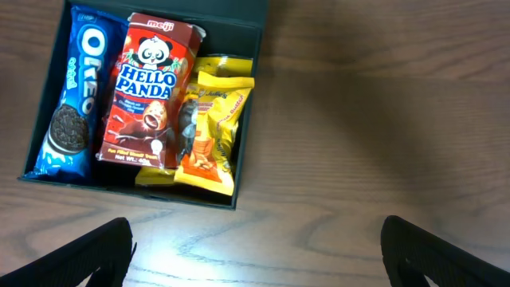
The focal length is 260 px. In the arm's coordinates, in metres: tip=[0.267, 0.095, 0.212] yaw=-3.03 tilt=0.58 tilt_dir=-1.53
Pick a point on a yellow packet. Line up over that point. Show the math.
Yellow packet: at (204, 171)
Going straight down, the gripper lands at: (245, 197)
Error right in the picture ≈ -0.040 m
Error up in the picture ≈ 0.030 m
Picture right, in the arm's axes = (cos(yaw), sin(yaw)) = (cos(-3.03), sin(-3.03)) = (-0.994, -0.111)
Picture up, in the arm's axes = (-sin(yaw), cos(yaw)) = (0.111, -0.994)
Move = error right × picture right + error up × picture up = -0.040 × (-0.994, -0.111) + 0.030 × (0.111, -0.994) = (0.043, -0.025) m
Goal = tip + move = (0.267, 0.095) + (0.043, -0.025) = (0.310, 0.070) m
Distance to move = √(0.043² + (-0.025)²) = 0.050 m
Lined up before moving (within 0.02 m)? 0.050 ≥ 0.02, so no
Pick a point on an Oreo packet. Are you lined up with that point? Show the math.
Oreo packet: at (98, 29)
Going straight down, the gripper lands at: (245, 197)
Error right in the picture ≈ -0.149 m
Error up in the picture ≈ 0.170 m
Picture right, in the arm's axes = (cos(yaw), sin(yaw)) = (cos(-3.03), sin(-3.03)) = (-0.994, -0.111)
Picture up, in the arm's axes = (-sin(yaw), cos(yaw)) = (0.111, -0.994)
Move = error right × picture right + error up × picture up = -0.149 × (-0.994, -0.111) + 0.170 × (0.111, -0.994) = (0.167, -0.152) m
Goal = tip + move = (0.267, 0.095) + (0.167, -0.152) = (0.434, -0.057) m
Distance to move = √(0.167² + (-0.152)²) = 0.226 m
Lined up (within 0.02 m)? 0.226 ≥ 0.02, so no
